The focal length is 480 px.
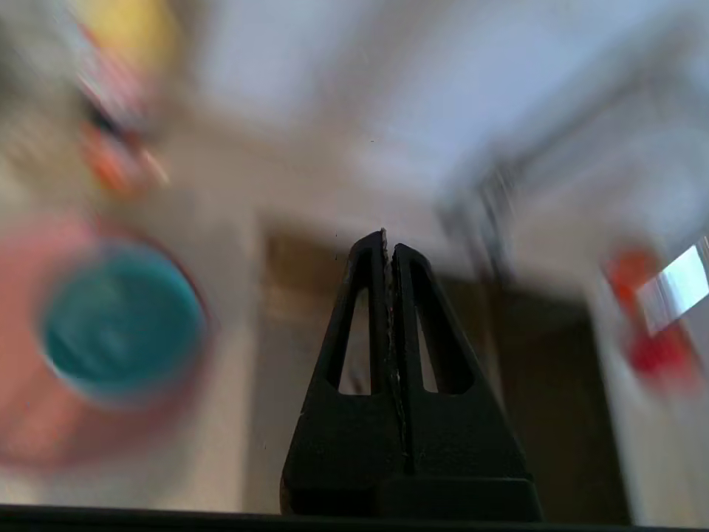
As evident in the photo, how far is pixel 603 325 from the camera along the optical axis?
73.7cm

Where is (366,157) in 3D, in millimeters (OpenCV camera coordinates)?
(13, -123, 543)

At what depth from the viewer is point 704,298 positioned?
76.1 cm

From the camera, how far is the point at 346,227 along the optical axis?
0.61 metres

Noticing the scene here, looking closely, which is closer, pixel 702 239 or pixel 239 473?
pixel 239 473

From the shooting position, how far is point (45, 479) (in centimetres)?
35.5

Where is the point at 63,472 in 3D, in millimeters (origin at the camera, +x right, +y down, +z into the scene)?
(-227, 161, 361)

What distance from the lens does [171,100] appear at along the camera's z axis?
19.24 inches

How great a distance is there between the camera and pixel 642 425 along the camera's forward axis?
2.177 ft

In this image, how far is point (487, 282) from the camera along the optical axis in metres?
0.67

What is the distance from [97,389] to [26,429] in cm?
5.6

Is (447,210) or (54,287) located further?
(447,210)

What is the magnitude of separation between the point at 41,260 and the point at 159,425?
0.608 feet

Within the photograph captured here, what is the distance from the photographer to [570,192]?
577 millimetres

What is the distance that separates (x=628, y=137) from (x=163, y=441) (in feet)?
1.77

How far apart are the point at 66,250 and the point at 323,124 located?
0.920 feet

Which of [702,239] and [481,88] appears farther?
[702,239]

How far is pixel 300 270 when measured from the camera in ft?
1.82

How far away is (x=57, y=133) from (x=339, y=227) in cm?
32.4

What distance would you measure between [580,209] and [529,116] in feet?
0.60

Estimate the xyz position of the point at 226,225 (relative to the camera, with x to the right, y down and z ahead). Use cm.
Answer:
(-14.5, -4.6, 53.8)
